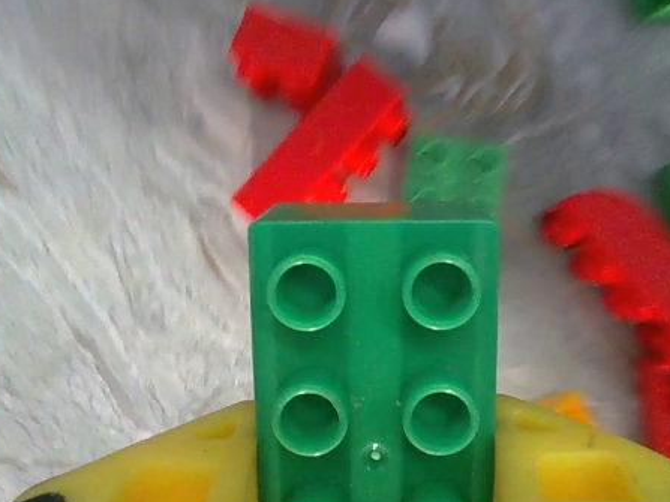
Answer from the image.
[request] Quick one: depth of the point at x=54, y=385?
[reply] 22.8 centimetres.
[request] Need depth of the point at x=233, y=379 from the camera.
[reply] 21.9 centimetres.
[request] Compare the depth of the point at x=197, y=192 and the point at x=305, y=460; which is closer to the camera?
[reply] The point at x=305, y=460.
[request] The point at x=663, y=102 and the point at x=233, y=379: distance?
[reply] 18.6 centimetres.
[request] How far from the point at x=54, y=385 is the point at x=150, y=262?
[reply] 5.8 centimetres.
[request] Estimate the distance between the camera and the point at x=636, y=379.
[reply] 20.0 centimetres.
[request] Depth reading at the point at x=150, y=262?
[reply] 22.4 centimetres.
